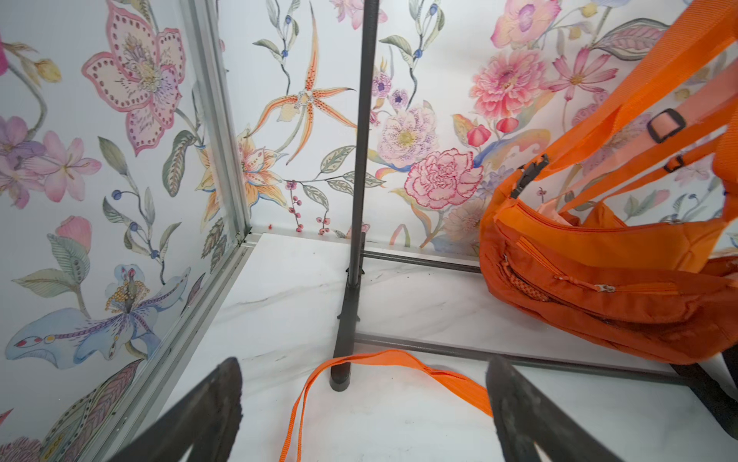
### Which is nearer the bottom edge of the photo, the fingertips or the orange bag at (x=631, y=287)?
the fingertips

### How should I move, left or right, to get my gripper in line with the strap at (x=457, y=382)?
right

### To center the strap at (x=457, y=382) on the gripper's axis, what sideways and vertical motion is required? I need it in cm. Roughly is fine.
right 13, down 26

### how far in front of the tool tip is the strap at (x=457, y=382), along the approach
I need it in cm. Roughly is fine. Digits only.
17

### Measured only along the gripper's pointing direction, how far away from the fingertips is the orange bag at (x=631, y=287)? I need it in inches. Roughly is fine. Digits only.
8

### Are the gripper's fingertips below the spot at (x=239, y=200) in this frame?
yes

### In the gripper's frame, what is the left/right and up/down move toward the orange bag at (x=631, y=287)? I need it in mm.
right 350, down 134

